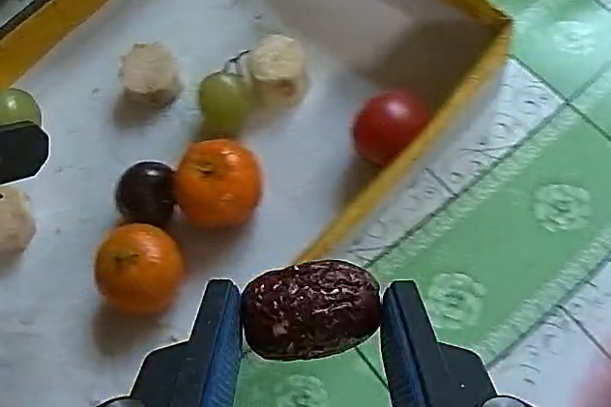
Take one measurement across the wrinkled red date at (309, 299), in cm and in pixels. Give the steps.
Physical size ≈ 2.0 cm
Edge pixels: (303, 264), (320, 357)
Size in pixels = √((320 - 303)² + (357 - 264)²) = 95 px
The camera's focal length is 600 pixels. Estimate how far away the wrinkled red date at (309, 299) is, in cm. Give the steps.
Distance = focal length × physical size / size in pixels = 600 × 2.0 / 95 = 12.6 cm
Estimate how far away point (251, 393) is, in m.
0.214
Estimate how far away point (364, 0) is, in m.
0.288
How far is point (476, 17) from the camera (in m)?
0.234
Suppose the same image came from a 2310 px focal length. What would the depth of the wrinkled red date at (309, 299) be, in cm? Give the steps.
Distance = focal length × physical size / size in pixels = 2310 × 2.0 / 95 = 48.6 cm
